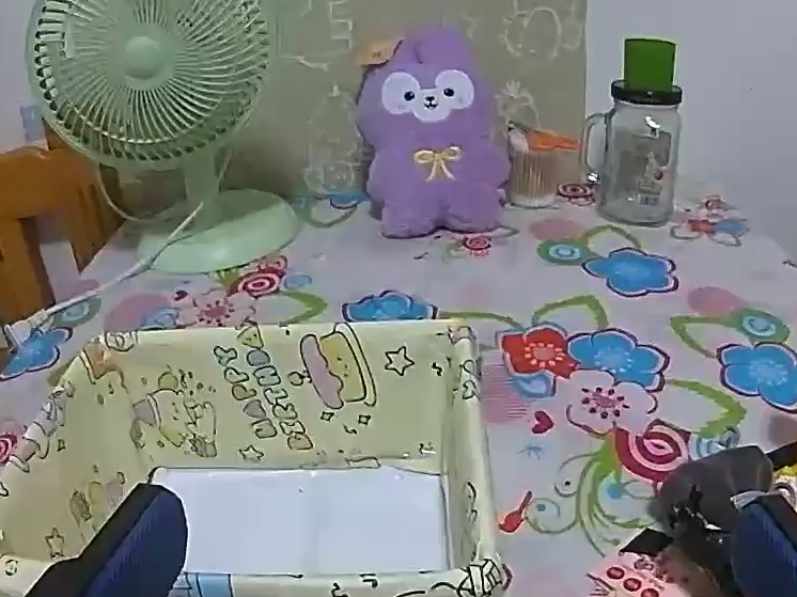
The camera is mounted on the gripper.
**Question:** Which way should the camera pan to bring the green desk fan to the middle of the frame: left or right?
**Answer:** left

**Question:** From the camera, which is not to the left of the other, the purple plush or the green lid?
**Answer:** the green lid

**Question:** Which side of the green desk fan, left or right as the camera sees it, would you poke so that it slides farther from the purple plush?
**Answer:** right

